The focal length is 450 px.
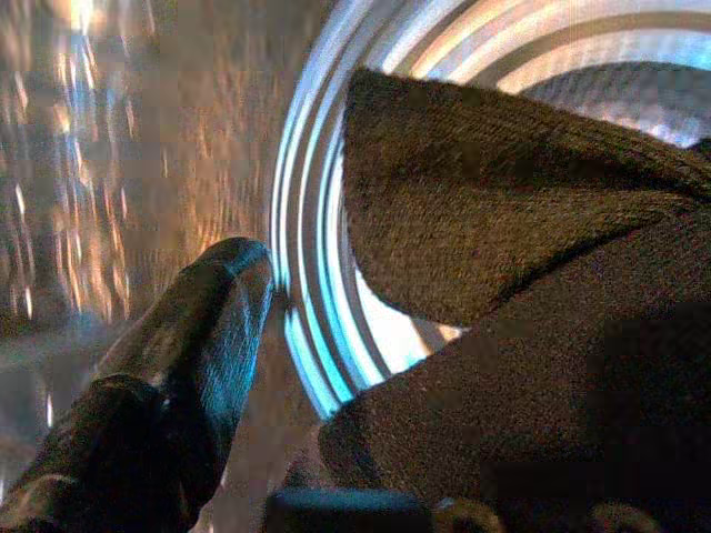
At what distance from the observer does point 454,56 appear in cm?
40.3

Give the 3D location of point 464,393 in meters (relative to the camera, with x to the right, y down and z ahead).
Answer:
(0.018, 0.021, 0.073)

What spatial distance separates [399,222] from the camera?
3.41 inches

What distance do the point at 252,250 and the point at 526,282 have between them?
0.05 metres

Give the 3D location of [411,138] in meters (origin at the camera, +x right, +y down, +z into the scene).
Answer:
(0.010, -0.021, 0.078)

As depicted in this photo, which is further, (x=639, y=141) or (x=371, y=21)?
(x=371, y=21)

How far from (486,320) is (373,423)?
0.03 metres

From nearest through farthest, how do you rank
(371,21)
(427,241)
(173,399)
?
(173,399) < (427,241) < (371,21)

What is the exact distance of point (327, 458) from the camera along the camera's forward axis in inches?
2.73

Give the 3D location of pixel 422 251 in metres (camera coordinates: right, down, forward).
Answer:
(0.014, -0.002, 0.090)

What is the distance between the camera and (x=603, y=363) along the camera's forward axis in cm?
7.1

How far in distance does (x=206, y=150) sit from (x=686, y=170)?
415mm

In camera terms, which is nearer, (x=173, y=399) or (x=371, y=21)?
(x=173, y=399)

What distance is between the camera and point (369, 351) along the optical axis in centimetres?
47.5

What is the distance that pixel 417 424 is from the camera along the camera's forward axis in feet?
0.24

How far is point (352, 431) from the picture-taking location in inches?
2.79

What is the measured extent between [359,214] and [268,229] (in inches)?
15.36

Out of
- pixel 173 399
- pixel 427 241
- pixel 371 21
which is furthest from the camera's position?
pixel 371 21

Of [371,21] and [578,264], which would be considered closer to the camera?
[578,264]

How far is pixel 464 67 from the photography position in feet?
1.32

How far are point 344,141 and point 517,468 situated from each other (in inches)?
2.42

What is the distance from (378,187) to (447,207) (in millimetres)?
14

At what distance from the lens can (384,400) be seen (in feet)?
0.24
